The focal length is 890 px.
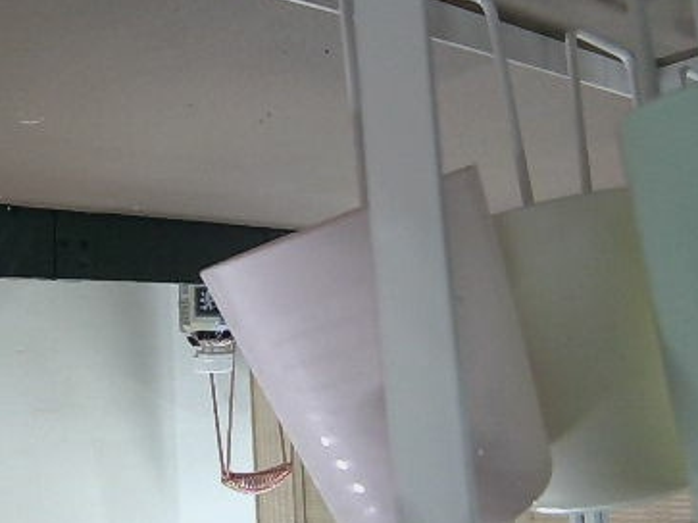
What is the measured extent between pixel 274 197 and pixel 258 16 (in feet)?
0.993

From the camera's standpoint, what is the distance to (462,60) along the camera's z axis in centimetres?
35.4

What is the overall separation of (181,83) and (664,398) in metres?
0.218

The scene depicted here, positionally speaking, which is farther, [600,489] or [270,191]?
[270,191]

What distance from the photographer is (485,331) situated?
21.1cm

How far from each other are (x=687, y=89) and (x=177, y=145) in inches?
12.54

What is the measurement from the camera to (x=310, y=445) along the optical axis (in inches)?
8.64

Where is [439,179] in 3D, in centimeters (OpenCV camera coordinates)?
(1.8, -1.6, 18.1)

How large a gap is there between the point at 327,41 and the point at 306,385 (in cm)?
15.7

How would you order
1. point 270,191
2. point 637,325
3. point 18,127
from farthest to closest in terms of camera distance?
point 270,191 > point 18,127 > point 637,325

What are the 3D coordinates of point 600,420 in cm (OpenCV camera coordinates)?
(6.4, 4.1, 23.7)

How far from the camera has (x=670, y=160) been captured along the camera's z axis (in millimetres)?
175

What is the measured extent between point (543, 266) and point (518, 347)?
0.028m

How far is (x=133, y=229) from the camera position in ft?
2.068

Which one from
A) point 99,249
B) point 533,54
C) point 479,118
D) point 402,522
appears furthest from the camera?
point 99,249

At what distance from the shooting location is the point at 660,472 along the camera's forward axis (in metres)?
0.238

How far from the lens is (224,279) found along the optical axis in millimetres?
215

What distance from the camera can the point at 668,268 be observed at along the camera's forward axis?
0.591 feet

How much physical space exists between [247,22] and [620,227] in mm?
141

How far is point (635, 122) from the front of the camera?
0.603ft

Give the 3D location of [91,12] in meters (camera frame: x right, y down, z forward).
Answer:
(-0.084, -0.081, 0.283)

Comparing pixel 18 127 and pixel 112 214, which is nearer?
pixel 18 127

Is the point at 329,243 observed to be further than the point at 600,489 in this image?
No
